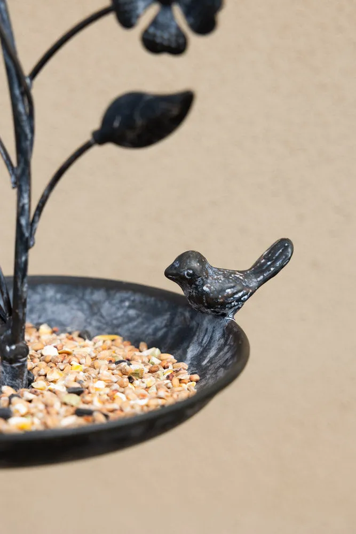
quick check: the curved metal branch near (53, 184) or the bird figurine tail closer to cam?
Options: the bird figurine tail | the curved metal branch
the curved metal branch

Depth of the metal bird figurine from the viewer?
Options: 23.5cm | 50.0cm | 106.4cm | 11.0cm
50.0cm

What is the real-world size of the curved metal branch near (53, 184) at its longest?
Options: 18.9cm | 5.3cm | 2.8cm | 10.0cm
5.3cm

